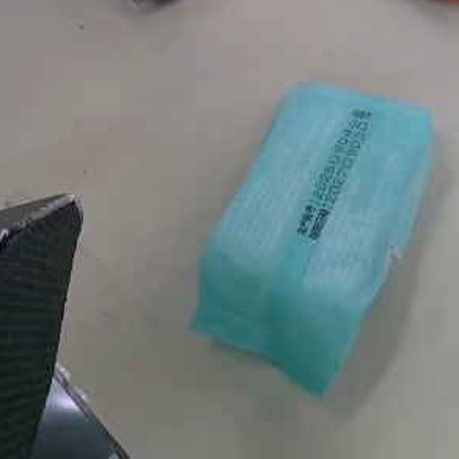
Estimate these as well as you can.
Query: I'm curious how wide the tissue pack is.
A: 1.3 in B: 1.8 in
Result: B
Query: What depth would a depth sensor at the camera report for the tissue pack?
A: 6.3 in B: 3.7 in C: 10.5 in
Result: A
